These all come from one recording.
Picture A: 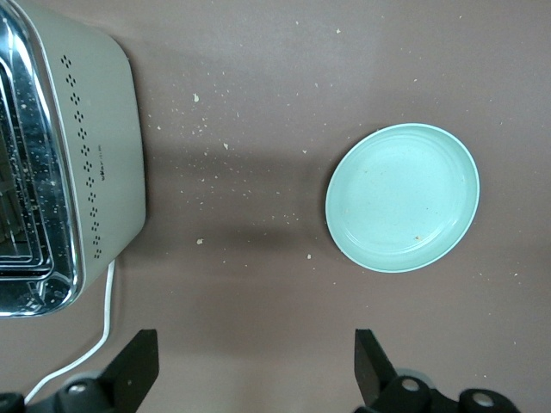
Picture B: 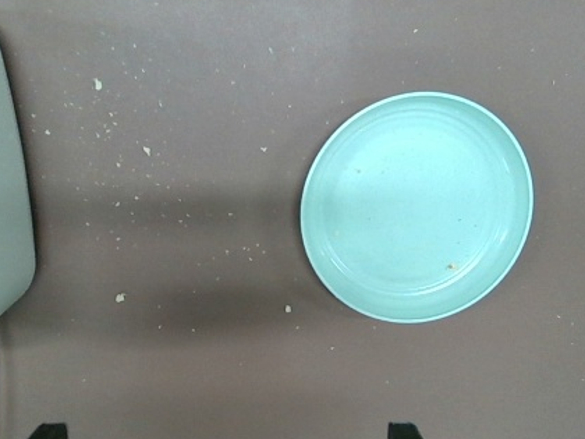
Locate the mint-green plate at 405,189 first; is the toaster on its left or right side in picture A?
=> left
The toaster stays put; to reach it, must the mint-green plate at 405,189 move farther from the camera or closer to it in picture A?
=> closer
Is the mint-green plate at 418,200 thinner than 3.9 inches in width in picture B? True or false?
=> False
